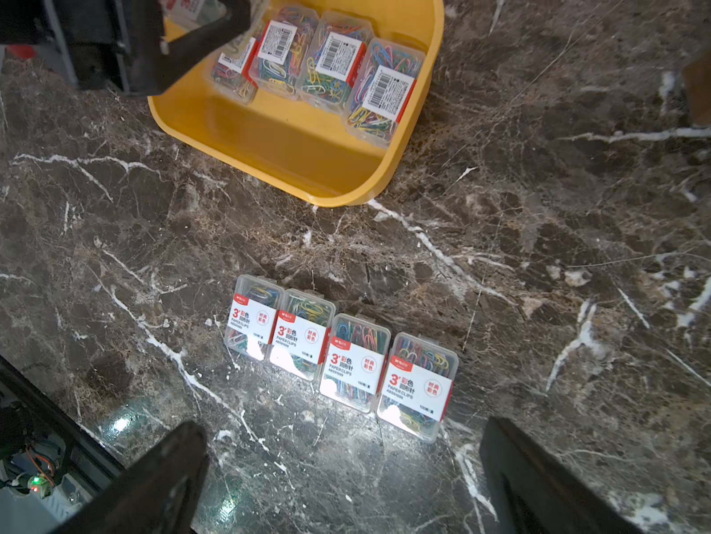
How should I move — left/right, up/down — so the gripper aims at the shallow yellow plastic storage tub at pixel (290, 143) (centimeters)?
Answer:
left by 5.6; up by 5.7
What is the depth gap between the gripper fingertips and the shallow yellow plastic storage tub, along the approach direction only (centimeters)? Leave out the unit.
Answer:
25.1
